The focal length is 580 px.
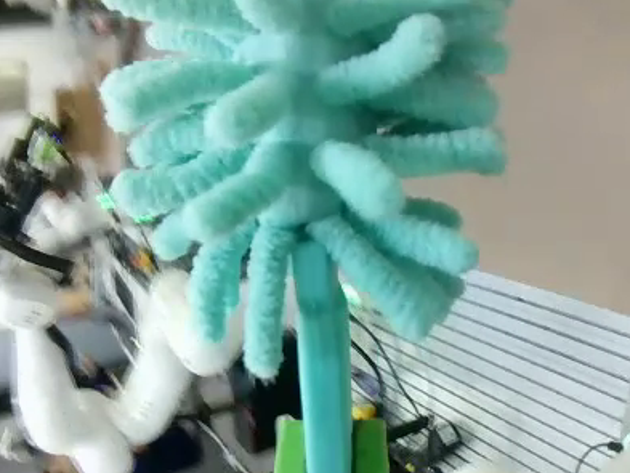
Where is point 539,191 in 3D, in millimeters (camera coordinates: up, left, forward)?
(53, -246, 607)

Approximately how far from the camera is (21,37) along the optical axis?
479.5 centimetres

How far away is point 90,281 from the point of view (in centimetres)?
328.2

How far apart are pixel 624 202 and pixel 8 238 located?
0.774 meters

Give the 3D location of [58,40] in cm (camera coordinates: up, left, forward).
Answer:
(189.5, 239.9, 492.3)

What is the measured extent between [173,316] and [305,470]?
944mm

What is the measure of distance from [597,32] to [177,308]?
32.46 inches

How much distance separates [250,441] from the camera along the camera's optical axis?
2.581 meters

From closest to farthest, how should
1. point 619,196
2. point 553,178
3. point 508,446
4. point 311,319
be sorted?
point 311,319
point 619,196
point 553,178
point 508,446

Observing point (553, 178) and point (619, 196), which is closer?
point (619, 196)

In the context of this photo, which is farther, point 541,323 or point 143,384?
point 143,384

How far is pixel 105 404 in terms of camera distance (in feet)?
3.498

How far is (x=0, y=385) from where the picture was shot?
5.549 metres

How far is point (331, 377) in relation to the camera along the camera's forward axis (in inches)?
4.48

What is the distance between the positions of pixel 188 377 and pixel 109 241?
2.070 metres

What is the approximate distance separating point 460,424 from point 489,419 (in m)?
0.079

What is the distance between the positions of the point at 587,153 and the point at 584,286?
0.140m

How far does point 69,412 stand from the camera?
989 mm

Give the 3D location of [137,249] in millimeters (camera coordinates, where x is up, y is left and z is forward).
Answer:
(-46, 792, 2509)

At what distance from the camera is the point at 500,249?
2.187ft

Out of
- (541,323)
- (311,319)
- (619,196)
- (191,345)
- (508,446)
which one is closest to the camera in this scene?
(311,319)

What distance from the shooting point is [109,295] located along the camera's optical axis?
3.127 meters
